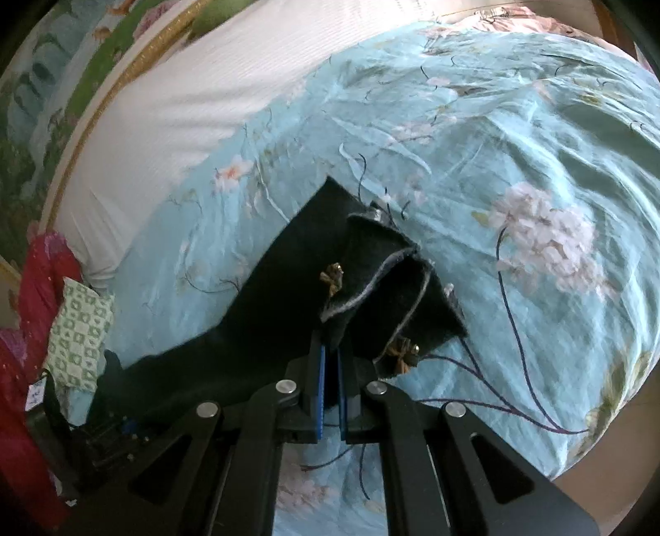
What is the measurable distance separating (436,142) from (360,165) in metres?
0.075

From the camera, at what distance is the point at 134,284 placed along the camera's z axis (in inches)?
21.29

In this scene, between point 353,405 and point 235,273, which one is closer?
point 353,405

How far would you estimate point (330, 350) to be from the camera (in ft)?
0.328

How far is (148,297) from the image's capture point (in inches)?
17.47

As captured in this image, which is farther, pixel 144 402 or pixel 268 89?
pixel 268 89

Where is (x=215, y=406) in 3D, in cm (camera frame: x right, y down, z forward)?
(-3.5, 4.2, 6.4)

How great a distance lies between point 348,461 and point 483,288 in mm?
107

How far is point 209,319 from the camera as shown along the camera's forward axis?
0.269 meters

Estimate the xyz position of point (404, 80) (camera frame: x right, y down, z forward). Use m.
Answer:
(0.104, -0.264, 0.275)

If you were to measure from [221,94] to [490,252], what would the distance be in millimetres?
638

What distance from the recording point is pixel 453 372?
95 millimetres

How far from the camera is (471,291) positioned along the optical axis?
0.108 m

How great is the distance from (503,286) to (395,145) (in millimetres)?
161

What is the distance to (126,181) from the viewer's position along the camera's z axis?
51.4 centimetres

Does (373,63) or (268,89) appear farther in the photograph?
(268,89)

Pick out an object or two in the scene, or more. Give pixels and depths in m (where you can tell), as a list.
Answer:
- bedsheet (497, 144): 0.132 m
- pants (289, 289)

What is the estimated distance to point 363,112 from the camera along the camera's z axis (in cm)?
28.5
